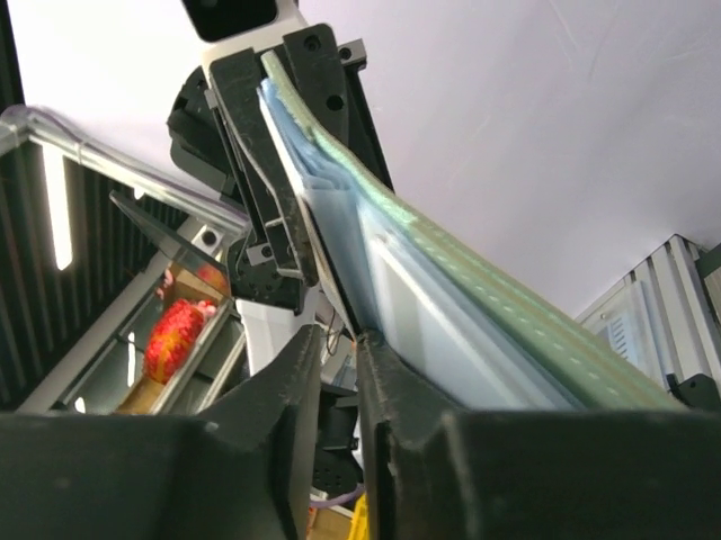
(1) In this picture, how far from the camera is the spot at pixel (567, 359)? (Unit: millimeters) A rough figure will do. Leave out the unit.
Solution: 82
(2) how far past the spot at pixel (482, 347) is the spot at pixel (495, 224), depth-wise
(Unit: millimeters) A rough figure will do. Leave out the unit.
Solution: 598
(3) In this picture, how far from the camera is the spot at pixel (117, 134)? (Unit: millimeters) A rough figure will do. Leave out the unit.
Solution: 742
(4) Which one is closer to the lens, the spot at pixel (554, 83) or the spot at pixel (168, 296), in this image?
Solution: spot at pixel (554, 83)
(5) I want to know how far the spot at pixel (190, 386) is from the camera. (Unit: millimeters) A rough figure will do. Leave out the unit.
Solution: 4048
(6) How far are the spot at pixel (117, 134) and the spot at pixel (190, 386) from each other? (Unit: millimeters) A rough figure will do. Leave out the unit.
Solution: 3670
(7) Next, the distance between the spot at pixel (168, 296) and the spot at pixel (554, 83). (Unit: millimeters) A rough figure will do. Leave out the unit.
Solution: 4298
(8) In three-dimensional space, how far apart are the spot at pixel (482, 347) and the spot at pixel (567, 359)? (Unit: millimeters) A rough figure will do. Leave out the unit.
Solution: 14
